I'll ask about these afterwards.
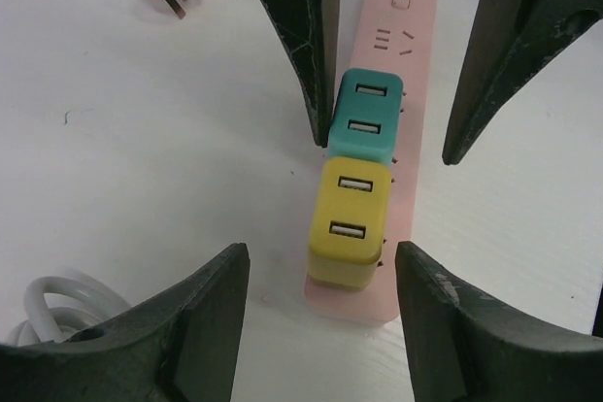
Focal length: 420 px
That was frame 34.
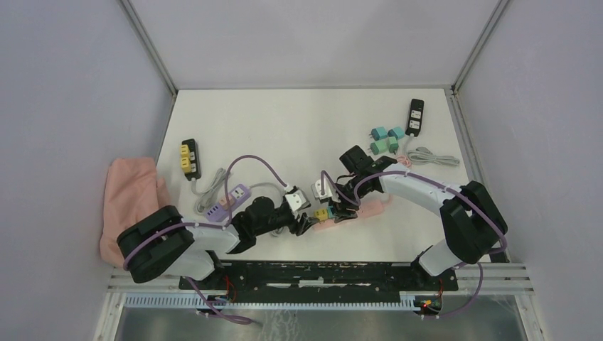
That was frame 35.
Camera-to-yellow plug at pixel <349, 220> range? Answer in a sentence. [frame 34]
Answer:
The distance from the camera to the yellow plug at pixel <349, 220> is 14.5 centimetres.
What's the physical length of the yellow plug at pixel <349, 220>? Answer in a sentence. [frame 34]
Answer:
The maximum extent of the yellow plug at pixel <349, 220> is roughly 4.7 centimetres.
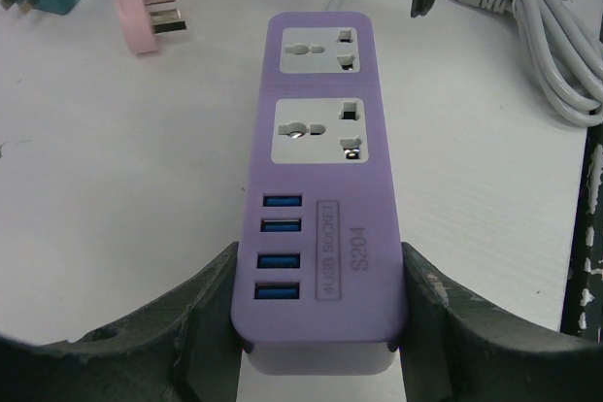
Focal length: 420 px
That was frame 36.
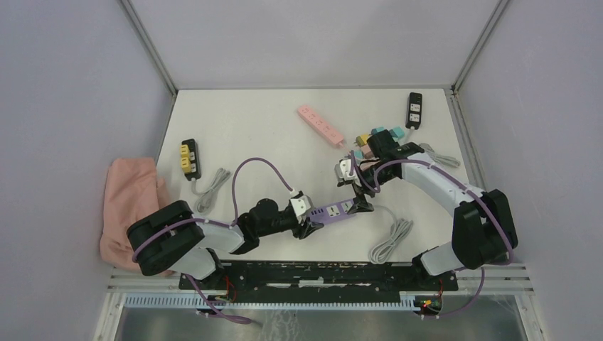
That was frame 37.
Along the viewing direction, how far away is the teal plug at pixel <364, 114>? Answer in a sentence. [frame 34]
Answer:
The teal plug at pixel <364, 114> sits 16.2 centimetres from the camera.
